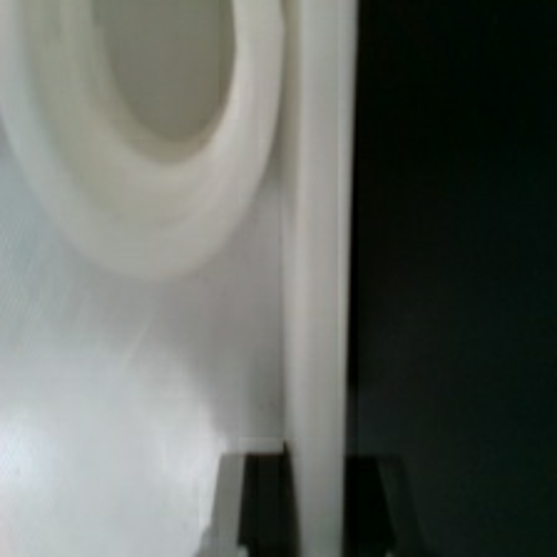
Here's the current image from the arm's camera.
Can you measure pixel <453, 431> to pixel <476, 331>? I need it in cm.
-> 1.7 cm
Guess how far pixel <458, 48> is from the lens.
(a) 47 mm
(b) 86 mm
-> b
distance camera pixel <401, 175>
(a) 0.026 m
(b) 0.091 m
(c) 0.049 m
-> b
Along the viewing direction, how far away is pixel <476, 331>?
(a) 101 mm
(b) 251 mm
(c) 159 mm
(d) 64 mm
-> a
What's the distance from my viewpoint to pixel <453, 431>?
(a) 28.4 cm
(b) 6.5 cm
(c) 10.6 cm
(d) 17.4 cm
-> c
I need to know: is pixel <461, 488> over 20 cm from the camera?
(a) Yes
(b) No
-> b
